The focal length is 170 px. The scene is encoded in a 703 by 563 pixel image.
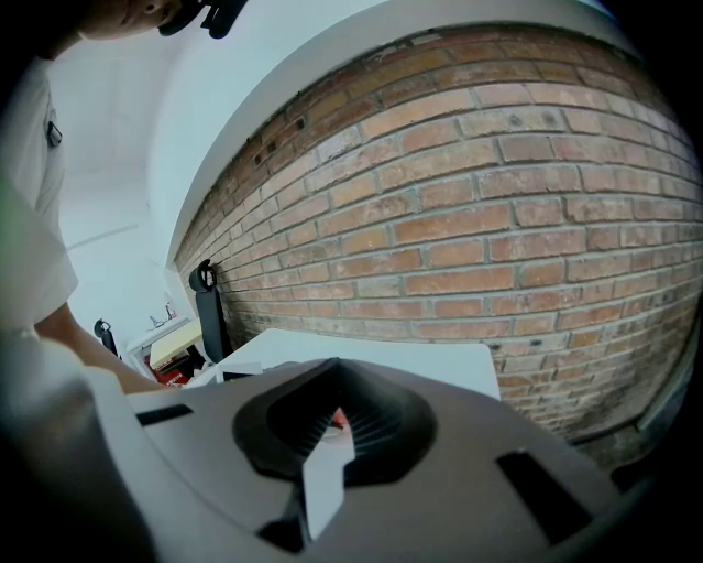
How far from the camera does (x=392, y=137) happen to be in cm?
26.3

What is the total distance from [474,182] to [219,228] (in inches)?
37.52

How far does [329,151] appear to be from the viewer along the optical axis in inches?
12.83

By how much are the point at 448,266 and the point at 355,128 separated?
350 millimetres

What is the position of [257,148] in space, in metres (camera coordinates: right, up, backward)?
(-0.295, 0.423, -0.400)

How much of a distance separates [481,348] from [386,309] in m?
0.24

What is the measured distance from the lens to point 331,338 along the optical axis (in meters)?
0.52

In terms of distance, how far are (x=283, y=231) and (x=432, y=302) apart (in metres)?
0.46

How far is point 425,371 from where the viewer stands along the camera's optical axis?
31.0 cm

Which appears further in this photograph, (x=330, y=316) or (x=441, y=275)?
(x=330, y=316)

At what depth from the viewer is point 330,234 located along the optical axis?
1.319ft

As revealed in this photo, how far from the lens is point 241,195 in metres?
0.51

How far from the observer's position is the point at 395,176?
0.960 ft

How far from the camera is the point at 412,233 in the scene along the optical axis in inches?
12.55

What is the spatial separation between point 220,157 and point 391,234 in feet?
1.92

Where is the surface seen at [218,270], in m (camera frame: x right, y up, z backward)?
(-0.763, 0.062, -0.803)

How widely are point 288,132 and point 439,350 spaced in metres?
0.68

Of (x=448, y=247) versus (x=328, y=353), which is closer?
(x=448, y=247)

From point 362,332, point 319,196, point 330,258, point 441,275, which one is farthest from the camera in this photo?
point 362,332

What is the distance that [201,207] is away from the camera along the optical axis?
2.262ft

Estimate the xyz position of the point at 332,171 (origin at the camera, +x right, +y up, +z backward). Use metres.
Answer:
(-0.042, 0.254, -0.342)

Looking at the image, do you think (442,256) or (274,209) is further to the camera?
(274,209)

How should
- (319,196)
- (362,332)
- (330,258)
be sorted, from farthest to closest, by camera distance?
(362,332) → (330,258) → (319,196)
